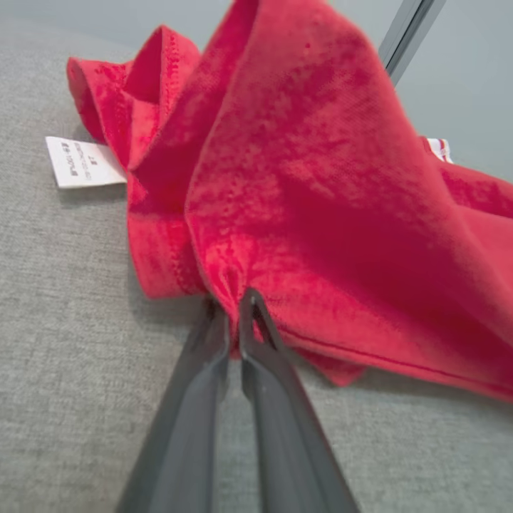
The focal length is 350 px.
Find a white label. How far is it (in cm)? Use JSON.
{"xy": [81, 162], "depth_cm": 14.7}
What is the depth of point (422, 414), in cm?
12.3
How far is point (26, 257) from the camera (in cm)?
12.0
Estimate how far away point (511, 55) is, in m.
0.573
